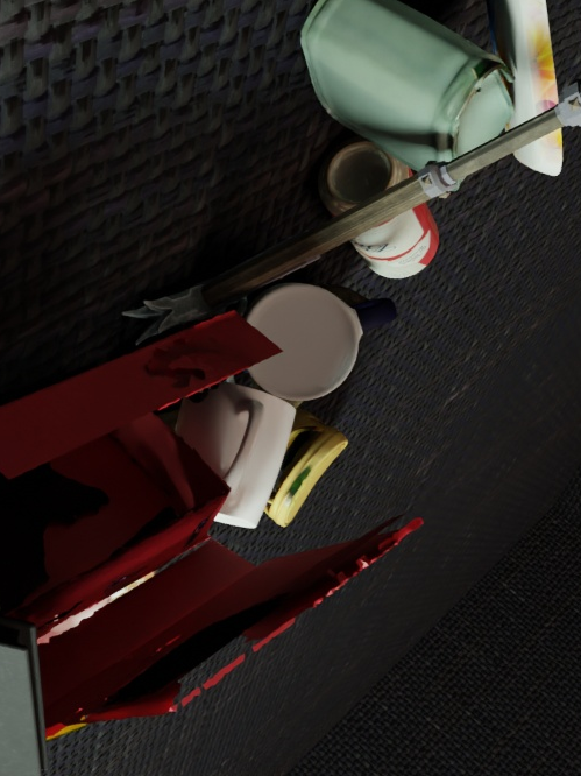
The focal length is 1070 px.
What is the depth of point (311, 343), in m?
0.840
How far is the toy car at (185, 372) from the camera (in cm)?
72.9
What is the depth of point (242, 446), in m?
0.703
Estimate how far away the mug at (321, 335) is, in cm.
75.7
